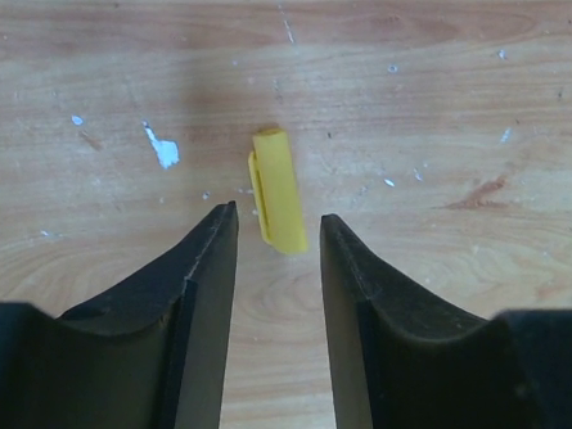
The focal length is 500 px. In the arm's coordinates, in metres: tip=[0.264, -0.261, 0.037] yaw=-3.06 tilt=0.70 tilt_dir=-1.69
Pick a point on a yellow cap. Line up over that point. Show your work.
Yellow cap: at (275, 193)
Going straight down, the gripper lands at: (268, 203)
Offset right in the picture ≈ 0.002 m
Offset up in the picture ≈ 0.004 m
Picture right, in the arm's axes = (cos(yaw), sin(yaw)) = (cos(-3.06), sin(-3.06)) = (-0.997, -0.082)
Picture up, in the arm's axes = (-sin(yaw), cos(yaw)) = (0.082, -0.997)
Move = offset right × picture right + offset up × picture up = 0.002 × (-0.997, -0.082) + 0.004 × (0.082, -0.997) = (-0.002, -0.004) m
New position = tip + move = (0.264, -0.261) + (-0.002, -0.004) = (0.262, -0.265) m
Length of the move = √((-0.002)² + (-0.004)²) = 0.004 m
Already lined up (within 0.02 m)? 0.004 < 0.02, so yes
